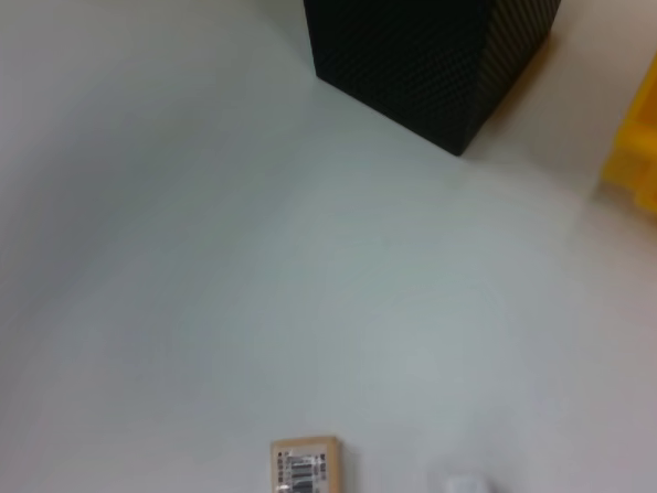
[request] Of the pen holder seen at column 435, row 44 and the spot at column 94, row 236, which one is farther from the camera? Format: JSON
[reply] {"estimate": "spot at column 94, row 236"}
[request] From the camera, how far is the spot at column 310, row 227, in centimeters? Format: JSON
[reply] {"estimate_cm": 25.8}
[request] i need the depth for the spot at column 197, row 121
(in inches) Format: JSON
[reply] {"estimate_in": 10.9}
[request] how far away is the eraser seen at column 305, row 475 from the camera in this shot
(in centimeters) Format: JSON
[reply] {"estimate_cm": 21.6}
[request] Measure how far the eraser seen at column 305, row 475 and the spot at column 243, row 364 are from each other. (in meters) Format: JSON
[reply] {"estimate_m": 0.047}
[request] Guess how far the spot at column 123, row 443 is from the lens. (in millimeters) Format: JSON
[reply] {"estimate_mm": 236}
